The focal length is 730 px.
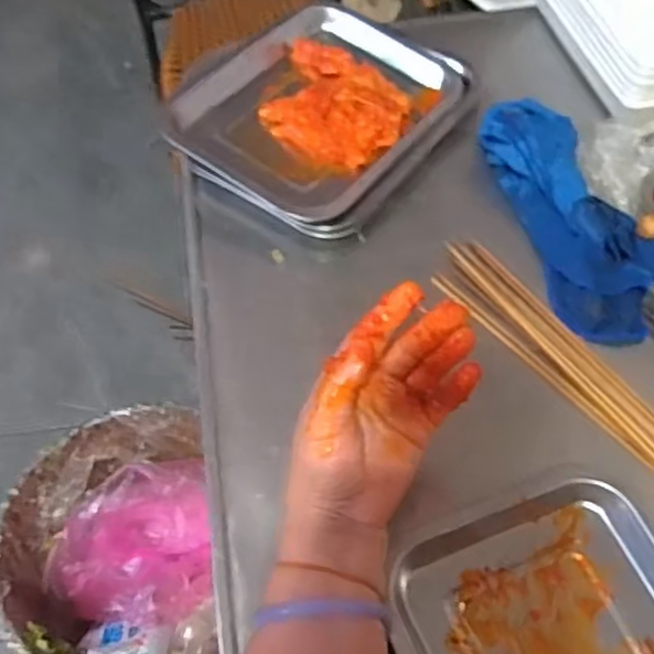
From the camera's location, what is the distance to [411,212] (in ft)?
2.133

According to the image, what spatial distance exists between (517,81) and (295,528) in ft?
2.041

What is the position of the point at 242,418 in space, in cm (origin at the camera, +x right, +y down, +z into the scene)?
(-6.1, 6.8, 52.7)

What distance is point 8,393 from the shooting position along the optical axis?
1.234 m

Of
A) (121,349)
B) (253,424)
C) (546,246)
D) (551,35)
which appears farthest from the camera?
(121,349)

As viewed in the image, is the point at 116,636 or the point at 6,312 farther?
the point at 6,312

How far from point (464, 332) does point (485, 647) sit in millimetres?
192

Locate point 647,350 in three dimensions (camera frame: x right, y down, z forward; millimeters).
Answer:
(252, 20, 567)

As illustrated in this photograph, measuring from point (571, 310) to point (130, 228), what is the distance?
101.6 cm

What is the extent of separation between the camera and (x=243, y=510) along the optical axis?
19.35 inches

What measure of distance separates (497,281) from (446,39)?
0.400 m

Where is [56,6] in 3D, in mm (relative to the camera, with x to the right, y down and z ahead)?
(-753, -885, 2163)

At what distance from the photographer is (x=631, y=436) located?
1.654ft

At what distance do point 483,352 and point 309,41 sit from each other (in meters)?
0.358

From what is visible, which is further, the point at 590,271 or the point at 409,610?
the point at 590,271

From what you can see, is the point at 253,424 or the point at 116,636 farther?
the point at 116,636

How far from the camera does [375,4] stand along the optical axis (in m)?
1.345

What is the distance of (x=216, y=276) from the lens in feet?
1.983

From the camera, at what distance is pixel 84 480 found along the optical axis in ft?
2.624

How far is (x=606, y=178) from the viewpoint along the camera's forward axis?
1.976 feet

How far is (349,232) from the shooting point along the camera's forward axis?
0.627 m

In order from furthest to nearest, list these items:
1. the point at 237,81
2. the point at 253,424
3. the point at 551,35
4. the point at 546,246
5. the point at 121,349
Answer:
the point at 121,349, the point at 551,35, the point at 237,81, the point at 546,246, the point at 253,424

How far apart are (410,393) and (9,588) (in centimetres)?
49.5
